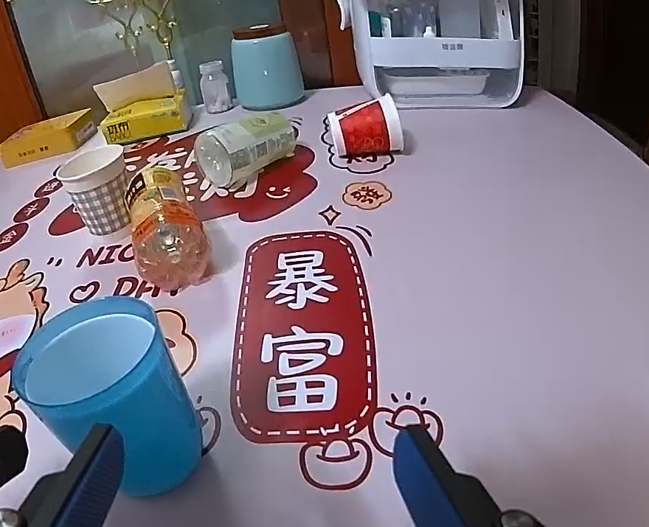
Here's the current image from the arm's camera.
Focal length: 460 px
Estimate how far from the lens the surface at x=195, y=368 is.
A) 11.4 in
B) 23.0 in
A
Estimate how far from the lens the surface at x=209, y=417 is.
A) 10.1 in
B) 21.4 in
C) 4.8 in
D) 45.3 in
A
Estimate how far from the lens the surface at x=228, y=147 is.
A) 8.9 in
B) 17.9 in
B
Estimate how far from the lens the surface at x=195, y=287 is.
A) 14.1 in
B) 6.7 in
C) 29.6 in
A
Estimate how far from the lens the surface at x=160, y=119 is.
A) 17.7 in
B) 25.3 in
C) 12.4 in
B
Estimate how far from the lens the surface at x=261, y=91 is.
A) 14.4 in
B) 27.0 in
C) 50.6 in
B
